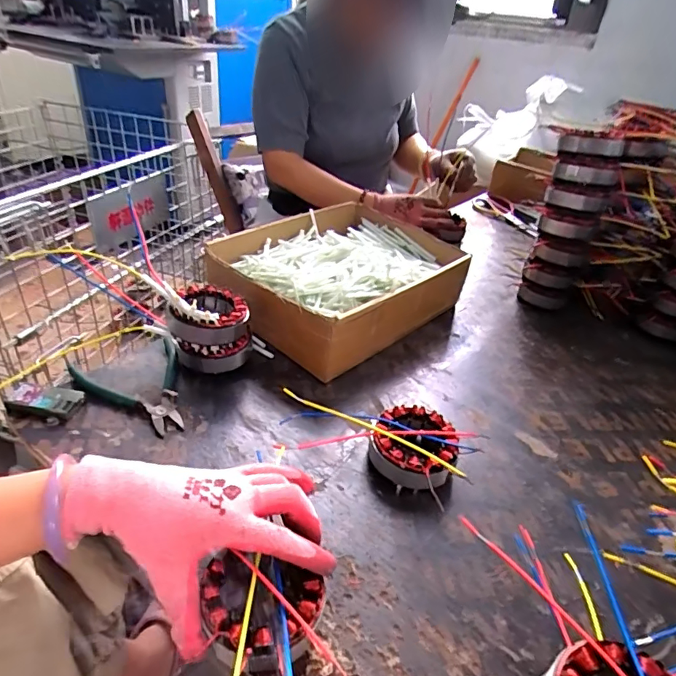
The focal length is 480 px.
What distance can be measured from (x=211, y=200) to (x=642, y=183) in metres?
1.10

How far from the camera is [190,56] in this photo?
1716 mm

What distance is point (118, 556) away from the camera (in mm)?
452

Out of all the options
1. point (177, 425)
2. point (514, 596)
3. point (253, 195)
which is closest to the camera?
point (514, 596)

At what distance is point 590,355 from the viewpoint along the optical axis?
2.305ft

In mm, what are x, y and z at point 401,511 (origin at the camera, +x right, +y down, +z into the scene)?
(59, 159, 445)

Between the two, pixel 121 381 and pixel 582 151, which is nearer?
pixel 121 381

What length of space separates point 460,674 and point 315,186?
0.88 m

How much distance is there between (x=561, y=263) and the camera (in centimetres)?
73.0

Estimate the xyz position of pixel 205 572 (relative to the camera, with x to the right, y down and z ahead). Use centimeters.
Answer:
(-9.4, 16.7, 34.4)

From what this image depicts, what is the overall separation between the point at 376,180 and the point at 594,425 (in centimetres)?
75.8

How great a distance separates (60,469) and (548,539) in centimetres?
40.0

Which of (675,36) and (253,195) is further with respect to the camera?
(675,36)

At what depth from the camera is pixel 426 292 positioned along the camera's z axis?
645 millimetres

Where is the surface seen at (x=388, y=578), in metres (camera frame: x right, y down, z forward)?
(0.041, 0.194, 0.392)

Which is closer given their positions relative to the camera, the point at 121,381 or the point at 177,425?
the point at 177,425

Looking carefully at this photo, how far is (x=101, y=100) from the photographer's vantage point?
224.8 cm

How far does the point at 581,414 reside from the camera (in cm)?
57.6

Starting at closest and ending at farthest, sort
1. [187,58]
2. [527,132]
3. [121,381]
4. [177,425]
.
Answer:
[177,425] → [121,381] → [527,132] → [187,58]

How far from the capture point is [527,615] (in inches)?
14.87

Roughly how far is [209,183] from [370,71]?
1.949 feet

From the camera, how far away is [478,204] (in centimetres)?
114.1

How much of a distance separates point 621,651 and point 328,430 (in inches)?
11.94
